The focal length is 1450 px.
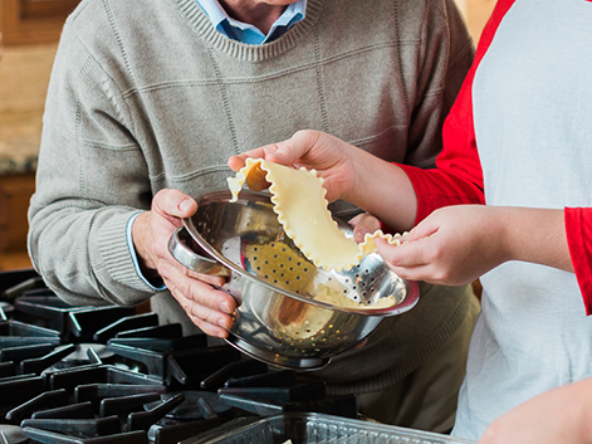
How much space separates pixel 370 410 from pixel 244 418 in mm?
480

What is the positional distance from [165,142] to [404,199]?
34 cm

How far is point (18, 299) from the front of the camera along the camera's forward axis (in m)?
1.92

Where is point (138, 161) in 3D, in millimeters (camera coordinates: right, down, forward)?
(-191, -74, 1772)

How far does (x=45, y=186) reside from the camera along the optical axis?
1796mm

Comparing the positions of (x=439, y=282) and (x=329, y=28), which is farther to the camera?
(x=329, y=28)

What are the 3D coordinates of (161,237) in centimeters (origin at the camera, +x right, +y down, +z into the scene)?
(-14, 2, 151)

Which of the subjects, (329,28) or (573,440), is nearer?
(573,440)

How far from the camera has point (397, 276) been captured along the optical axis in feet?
4.65

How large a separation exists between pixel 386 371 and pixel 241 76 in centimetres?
41

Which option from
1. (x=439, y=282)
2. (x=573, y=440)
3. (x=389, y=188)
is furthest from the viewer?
(x=389, y=188)

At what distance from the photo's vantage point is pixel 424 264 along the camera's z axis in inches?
51.9

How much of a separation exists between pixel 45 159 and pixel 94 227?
17 cm

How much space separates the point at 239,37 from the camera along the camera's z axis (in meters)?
1.77

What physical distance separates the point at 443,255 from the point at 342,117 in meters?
0.52

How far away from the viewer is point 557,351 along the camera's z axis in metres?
1.46

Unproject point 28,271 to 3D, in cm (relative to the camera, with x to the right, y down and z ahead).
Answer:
(-38, 7, 208)

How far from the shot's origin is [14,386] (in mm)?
1503

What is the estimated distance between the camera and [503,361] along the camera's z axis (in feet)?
5.01

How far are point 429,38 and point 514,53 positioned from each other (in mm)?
347

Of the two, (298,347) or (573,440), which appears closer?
(573,440)

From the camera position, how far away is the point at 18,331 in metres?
1.77

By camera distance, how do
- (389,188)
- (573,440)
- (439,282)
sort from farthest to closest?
(389,188)
(439,282)
(573,440)
